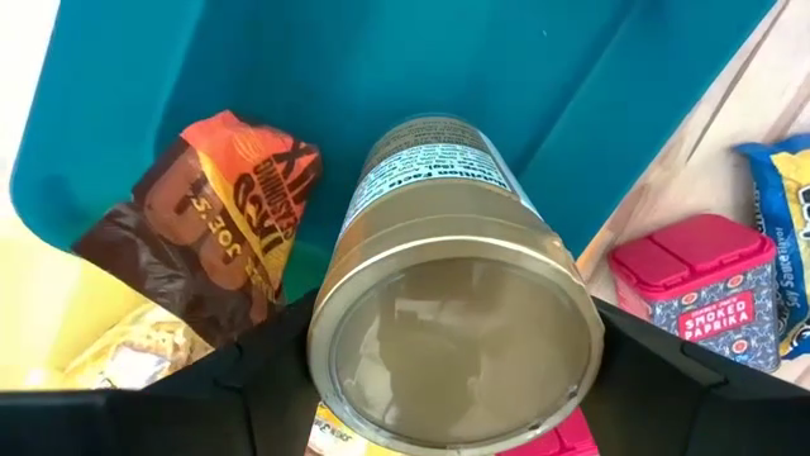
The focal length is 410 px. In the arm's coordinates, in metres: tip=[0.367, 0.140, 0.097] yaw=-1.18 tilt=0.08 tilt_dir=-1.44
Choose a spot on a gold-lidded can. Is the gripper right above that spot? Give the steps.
Gold-lidded can: pixel (457, 329)
Where the gripper would land: (446, 303)
Offset right in the picture ≈ -0.003 m
Offset up in the picture ≈ 0.012 m, ignoring height (the point only appears below the landing spot because of the viewpoint)
Picture right, in the arm's axes = (cos(yaw), sin(yaw)) = (cos(-1.18), sin(-1.18)) = (0.381, -0.925)
Picture up, in the arm's axes = (-sin(yaw), cos(yaw)) = (0.925, 0.381)
Move = offset right * picture right + offset up * picture up = -0.003 * (0.381, -0.925) + 0.012 * (0.925, 0.381) = (0.010, 0.007) m
Target = tip + move = (0.367, 0.140) + (0.010, 0.007) = (0.377, 0.147) m
Length of the move = sqrt(0.010^2 + 0.007^2) = 0.012 m
Lined up (within 0.02 m)? 0.012 < 0.02, so yes
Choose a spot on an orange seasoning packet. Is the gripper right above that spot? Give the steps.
Orange seasoning packet: pixel (193, 241)
Where the gripper would land: (446, 303)
Offset right in the picture ≈ -0.065 m
Offset up in the picture ≈ 0.017 m
Picture right, in the arm's axes = (cos(yaw), sin(yaw)) = (cos(-1.18), sin(-1.18)) = (0.381, -0.925)
Picture up, in the arm's axes = (-sin(yaw), cos(yaw)) = (0.925, 0.381)
Move = offset right * picture right + offset up * picture up = -0.065 * (0.381, -0.925) + 0.017 * (0.925, 0.381) = (-0.009, 0.067) m
Target = tip + move = (0.367, 0.140) + (-0.009, 0.067) = (0.358, 0.207) m
Length of the move = sqrt((-0.009)^2 + 0.067^2) = 0.068 m
Lined up (within 0.02 m)? 0.068 >= 0.02, so no
